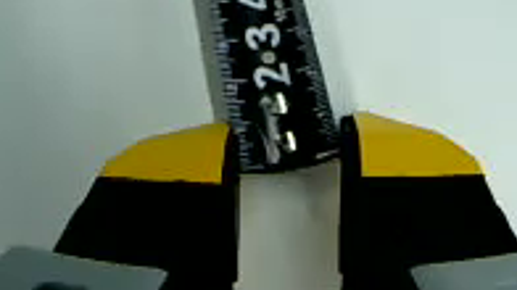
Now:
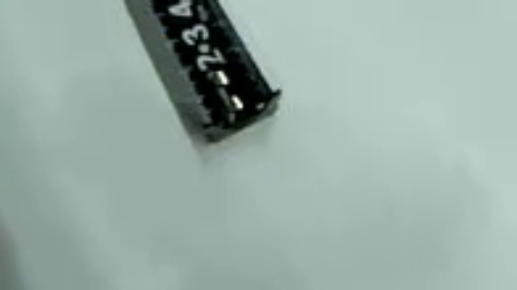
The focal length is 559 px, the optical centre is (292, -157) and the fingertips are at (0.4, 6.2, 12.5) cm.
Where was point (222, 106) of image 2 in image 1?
[268, 142]
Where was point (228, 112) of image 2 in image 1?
[274, 149]
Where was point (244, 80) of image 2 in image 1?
[308, 116]
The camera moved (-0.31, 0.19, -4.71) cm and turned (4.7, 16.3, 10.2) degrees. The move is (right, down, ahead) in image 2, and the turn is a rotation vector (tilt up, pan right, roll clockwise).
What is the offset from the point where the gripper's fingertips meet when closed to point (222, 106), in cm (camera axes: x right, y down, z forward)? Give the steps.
Match in image 1: (268, 142)
Lens distortion: large, but it has little effect on this depth
With the camera's turn undone = (268, 142) rotated by (-4.7, -16.3, -10.2) degrees = (162, 232)
Shift in y = 232 - 106 = 126 px
Pixels from centre = 232 - (-157) = 389 px
Depth = (focal length * move down - pixels from centre * move ahead) / shift = (559 * 0.19 - 389 * (-4.71)) / 126 = (106.21 - (-1832.19)) / 126 = 1938.4 / 126 = 15.4 cm
Right of the camera ≈ -2.1 cm
Down from the camera ≈ 7.9 cm
Offset = (right, down, depth) - fingertips = (-2.1, 7.9, 15.4) - (0.4, 6.2, 12.5) = (-2.5, 1.7, 2.9) cm
Would closing now pinch that exact spot? no
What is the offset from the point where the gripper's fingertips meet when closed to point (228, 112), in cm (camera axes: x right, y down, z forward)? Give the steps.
Match in image 1: (274, 149)
Lens distortion: large, but it has little effect on this depth
With the camera's turn undone = (274, 149) rotated by (-4.7, -16.3, -10.2) degrees = (170, 238)
Shift in y = 238 - 112 = 126 px
Pixels from centre = 238 - (-157) = 395 px
Depth = (focal length * move down - pixels from centre * move ahead) / shift = (559 * 0.19 - 395 * (-4.71)) / 126 = (106.21 - (-1860.45)) / 126 = 1966.66 / 126 = 15.6 cm
Right of the camera ≈ -2.0 cm
Down from the camera ≈ 8.2 cm
Offset = (right, down, depth) - fingertips = (-2.0, 8.2, 15.6) - (0.4, 6.2, 12.5) = (-2.4, 2.0, 3.1) cm
Would closing now pinch that exact spot? no
